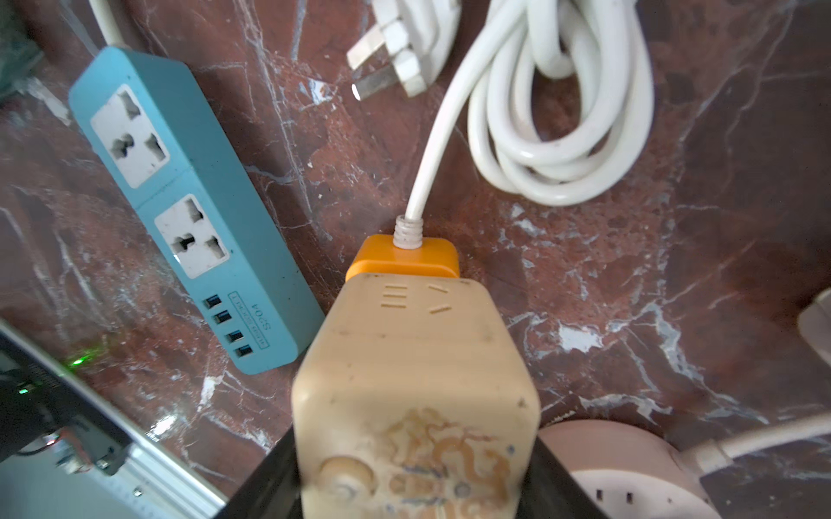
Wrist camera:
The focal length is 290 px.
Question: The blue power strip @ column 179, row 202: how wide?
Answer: 5.7 centimeters

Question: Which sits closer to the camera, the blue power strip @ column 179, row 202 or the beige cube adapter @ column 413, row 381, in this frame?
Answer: the beige cube adapter

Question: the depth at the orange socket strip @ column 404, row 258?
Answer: 11.7 centimeters

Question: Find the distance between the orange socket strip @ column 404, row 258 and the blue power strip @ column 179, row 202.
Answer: 11.6 centimeters

